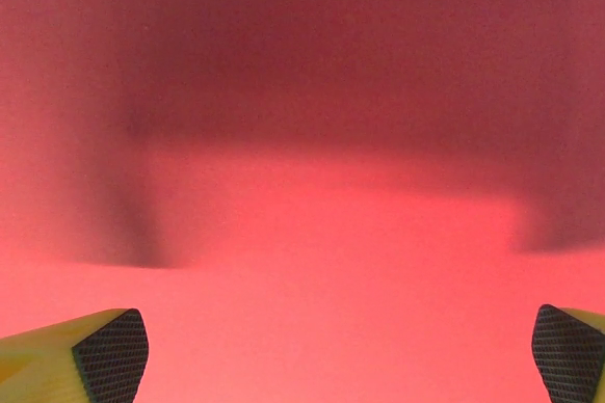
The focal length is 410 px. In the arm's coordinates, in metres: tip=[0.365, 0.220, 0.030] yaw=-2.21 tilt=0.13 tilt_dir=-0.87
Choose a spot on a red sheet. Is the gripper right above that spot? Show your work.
Red sheet: pixel (333, 236)
Where the gripper would land: (337, 281)
Gap right in the image ≈ -0.002 m
Gap up in the image ≈ 0.014 m
Image right, in the arm's axes = (cos(yaw), sin(yaw)) = (cos(-2.21), sin(-2.21)) = (-0.597, -0.803)
Image up, in the arm's axes = (-sin(yaw), cos(yaw)) = (0.803, -0.597)
Move = gap right × image right + gap up × image up = -0.002 × (-0.597, -0.803) + 0.014 × (0.803, -0.597) = (0.012, -0.007) m
New position = tip + move = (0.365, 0.220) + (0.012, -0.007) = (0.377, 0.213) m
Distance to move = √(0.012² + (-0.007)²) = 0.014 m
Lined up (within 0.02 m)? 0.014 < 0.02, so yes
